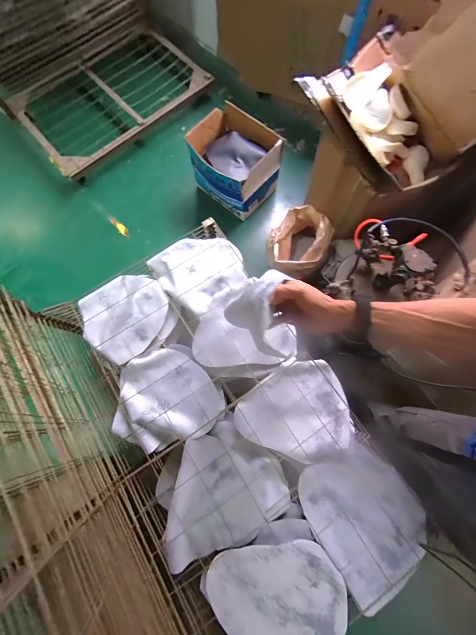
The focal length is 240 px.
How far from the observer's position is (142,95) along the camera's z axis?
2007mm

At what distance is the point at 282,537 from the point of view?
66.8 cm

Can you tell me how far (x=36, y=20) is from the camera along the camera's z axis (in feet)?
5.271

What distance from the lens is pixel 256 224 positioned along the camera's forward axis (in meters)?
1.734

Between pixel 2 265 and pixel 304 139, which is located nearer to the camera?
pixel 2 265

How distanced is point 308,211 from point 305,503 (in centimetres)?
118.1

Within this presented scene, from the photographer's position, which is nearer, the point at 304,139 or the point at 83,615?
the point at 83,615

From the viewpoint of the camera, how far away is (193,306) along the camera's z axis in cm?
84.4

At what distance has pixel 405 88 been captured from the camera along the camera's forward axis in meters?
0.920

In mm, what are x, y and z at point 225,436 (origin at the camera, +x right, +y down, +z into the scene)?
(-39, 378, 761)

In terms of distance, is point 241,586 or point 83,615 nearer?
point 83,615

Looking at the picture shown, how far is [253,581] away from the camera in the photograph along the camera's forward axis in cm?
63.6

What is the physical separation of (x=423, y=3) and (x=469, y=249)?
3.507 feet

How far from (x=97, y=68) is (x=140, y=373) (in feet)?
8.454

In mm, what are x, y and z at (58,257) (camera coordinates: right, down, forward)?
(-1184, -395, 1579)

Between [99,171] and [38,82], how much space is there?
927mm

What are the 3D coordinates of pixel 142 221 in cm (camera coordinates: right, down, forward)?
(-66.7, -67.2, 167.4)

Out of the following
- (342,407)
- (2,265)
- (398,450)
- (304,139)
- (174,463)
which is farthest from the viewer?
(304,139)

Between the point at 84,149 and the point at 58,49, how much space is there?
2.115ft

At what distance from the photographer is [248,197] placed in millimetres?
1429

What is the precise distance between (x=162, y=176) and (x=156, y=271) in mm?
1189

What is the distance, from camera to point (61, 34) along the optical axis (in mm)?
1748

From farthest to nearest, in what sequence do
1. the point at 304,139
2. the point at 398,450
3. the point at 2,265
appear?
the point at 304,139 → the point at 2,265 → the point at 398,450
